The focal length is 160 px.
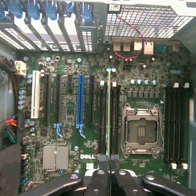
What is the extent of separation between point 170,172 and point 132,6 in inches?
11.60

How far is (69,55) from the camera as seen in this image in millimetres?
310

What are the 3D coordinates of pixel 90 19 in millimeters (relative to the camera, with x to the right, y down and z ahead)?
(-9, -95, 195)

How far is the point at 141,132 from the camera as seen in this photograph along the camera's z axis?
0.304m

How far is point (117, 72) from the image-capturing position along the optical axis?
1.018ft

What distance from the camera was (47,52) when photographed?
1.016 ft

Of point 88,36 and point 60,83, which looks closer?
point 88,36

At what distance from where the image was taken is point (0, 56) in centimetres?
24.8

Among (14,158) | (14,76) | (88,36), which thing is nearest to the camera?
(88,36)

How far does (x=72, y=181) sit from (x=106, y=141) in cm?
21.7

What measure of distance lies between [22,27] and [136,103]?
224 mm

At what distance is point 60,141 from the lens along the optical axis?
0.303 metres

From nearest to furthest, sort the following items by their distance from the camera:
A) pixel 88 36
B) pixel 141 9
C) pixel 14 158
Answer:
1. pixel 141 9
2. pixel 88 36
3. pixel 14 158

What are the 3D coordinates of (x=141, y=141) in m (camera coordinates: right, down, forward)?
(0.082, 0.083, 0.303)

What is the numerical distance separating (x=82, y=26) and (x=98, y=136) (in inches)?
7.64

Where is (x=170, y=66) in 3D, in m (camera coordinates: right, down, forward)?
(0.142, -0.063, 0.313)

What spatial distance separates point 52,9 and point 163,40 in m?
0.194

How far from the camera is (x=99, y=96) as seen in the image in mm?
307

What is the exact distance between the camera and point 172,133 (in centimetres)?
30.3

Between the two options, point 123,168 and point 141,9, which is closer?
point 141,9

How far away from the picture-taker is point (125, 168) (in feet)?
0.996

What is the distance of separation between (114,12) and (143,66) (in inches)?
5.58

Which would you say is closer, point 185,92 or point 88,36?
point 88,36
